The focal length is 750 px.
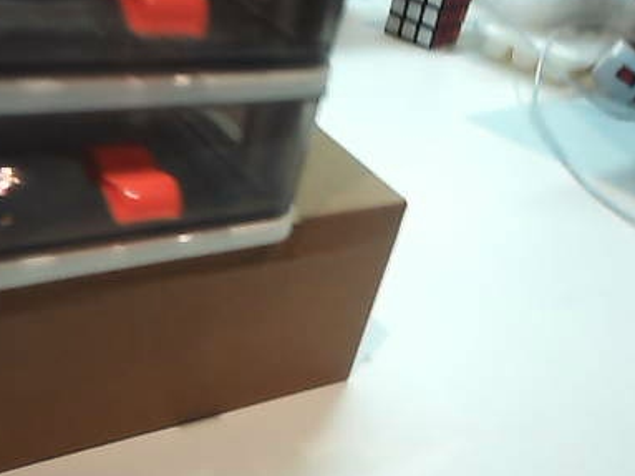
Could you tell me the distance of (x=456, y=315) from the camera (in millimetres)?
390

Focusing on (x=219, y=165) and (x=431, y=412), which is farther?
(x=431, y=412)

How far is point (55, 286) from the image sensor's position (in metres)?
0.219

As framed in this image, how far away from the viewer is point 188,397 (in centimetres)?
27.7

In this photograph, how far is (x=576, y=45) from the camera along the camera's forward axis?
76.5 cm

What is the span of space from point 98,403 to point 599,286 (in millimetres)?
307

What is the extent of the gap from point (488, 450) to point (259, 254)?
0.131 meters

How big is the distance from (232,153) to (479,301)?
0.220 metres

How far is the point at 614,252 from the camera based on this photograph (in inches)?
19.19

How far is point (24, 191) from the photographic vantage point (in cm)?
19.2

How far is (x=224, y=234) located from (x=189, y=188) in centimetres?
1.9

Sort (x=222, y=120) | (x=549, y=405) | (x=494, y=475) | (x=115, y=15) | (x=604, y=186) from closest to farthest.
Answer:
(x=115, y=15)
(x=222, y=120)
(x=494, y=475)
(x=549, y=405)
(x=604, y=186)

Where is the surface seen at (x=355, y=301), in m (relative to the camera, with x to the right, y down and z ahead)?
(0.015, 0.025, 0.300)

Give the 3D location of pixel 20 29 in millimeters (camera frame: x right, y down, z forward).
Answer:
(-68, -48, 173)

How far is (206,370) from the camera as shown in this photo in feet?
0.904

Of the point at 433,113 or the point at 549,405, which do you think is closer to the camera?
the point at 549,405

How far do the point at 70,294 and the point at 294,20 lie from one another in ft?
0.340

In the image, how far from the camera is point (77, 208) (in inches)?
8.00

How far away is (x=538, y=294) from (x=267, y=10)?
26.9cm

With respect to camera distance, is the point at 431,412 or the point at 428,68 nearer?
the point at 431,412

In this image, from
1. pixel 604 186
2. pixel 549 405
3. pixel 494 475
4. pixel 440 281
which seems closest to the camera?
pixel 494 475

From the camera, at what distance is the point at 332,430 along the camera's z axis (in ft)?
0.978

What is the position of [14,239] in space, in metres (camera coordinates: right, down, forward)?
(-0.081, 0.000, 0.196)
